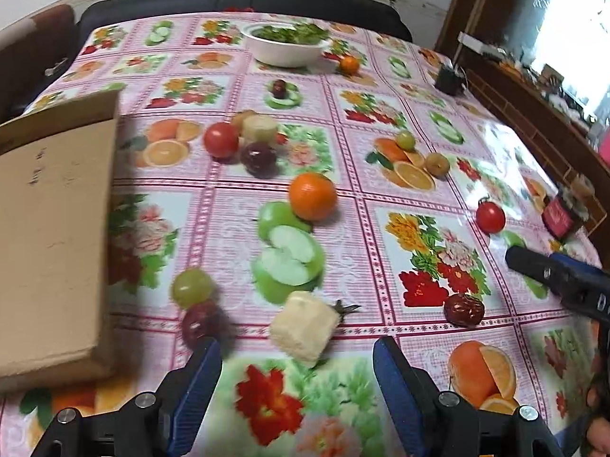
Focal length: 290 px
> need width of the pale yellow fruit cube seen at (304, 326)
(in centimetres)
About 2.9cm
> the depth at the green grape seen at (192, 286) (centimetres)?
About 15.3cm
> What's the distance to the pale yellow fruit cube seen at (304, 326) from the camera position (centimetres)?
About 14.0cm
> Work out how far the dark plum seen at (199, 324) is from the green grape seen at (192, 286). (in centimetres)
About 2.8cm
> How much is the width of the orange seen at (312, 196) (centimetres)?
About 3.5cm
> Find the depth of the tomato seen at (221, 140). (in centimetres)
About 22.5cm
